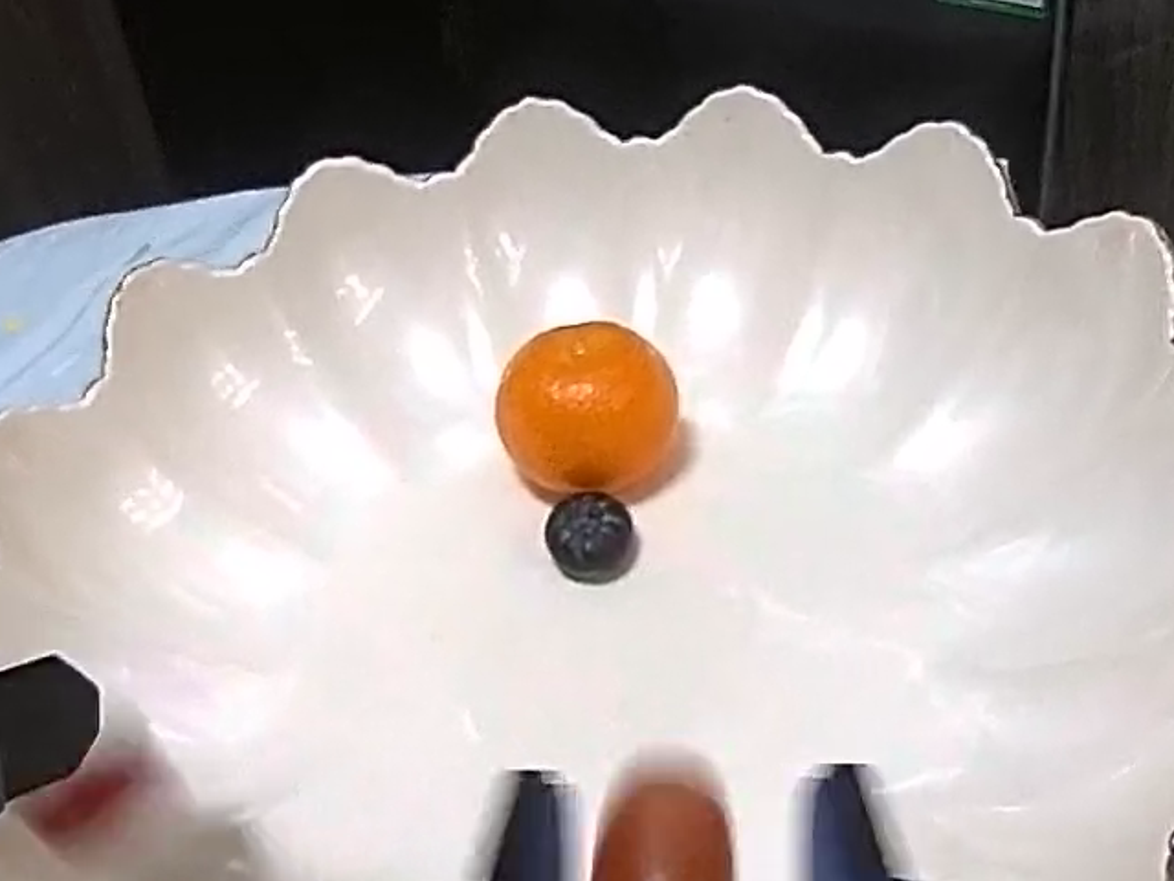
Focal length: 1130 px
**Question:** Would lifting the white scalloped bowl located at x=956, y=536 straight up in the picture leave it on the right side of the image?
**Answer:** yes

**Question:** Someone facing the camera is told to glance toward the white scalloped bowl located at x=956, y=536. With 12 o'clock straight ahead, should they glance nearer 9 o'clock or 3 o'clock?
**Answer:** 9 o'clock

